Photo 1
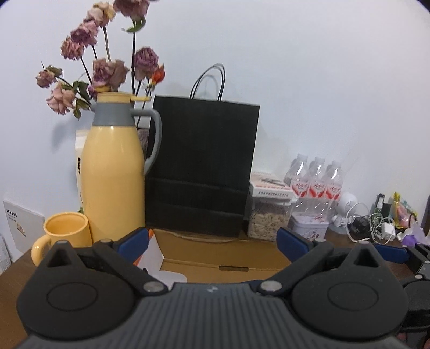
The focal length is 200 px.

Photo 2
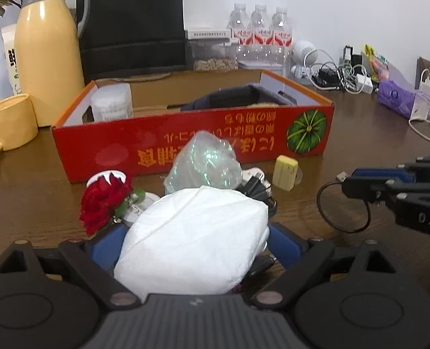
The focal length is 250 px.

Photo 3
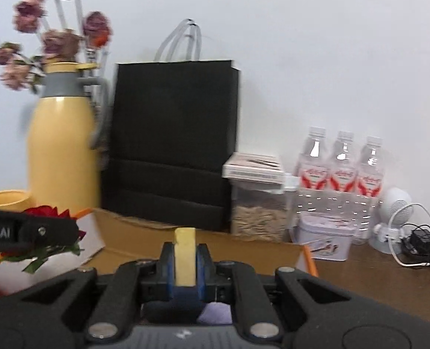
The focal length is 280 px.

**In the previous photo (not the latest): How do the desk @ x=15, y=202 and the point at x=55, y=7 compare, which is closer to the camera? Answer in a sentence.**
It's the desk @ x=15, y=202.

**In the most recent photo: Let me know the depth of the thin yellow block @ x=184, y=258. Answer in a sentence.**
It's 11.3 cm away.

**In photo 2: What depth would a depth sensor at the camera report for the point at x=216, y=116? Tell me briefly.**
Approximately 24.6 cm.

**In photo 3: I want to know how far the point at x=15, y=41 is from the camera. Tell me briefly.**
Maybe 67.1 cm.

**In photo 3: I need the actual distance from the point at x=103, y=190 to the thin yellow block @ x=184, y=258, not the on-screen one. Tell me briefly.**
49.5 cm

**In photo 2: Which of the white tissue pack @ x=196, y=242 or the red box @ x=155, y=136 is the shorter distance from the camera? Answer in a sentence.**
The white tissue pack is nearer.

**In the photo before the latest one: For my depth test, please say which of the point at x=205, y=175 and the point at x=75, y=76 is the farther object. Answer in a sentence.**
My answer is the point at x=75, y=76.

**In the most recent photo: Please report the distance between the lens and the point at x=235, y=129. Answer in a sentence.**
The camera is 53.0 cm from the point at x=235, y=129.

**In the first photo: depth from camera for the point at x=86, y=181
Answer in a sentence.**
It's 31.9 cm away.

